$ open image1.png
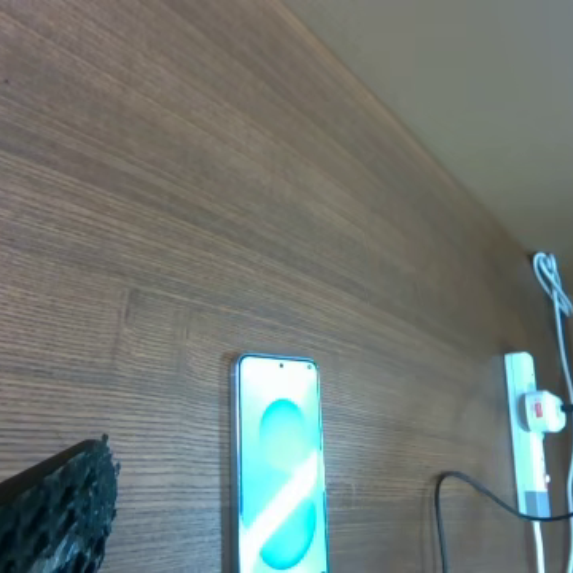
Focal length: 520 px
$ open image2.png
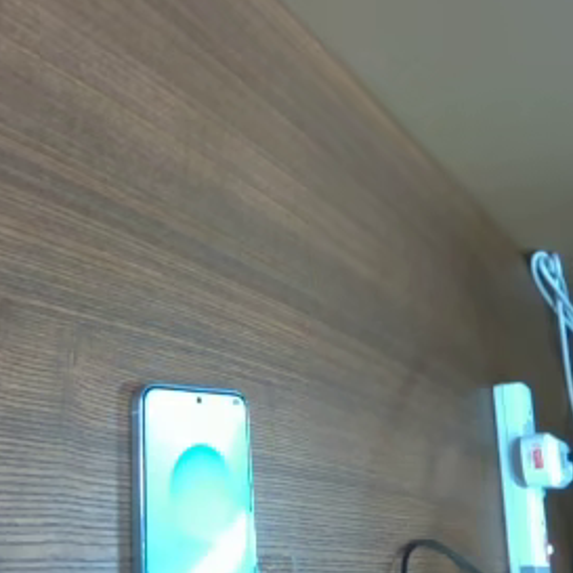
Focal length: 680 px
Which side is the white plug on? Right
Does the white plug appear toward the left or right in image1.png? Right
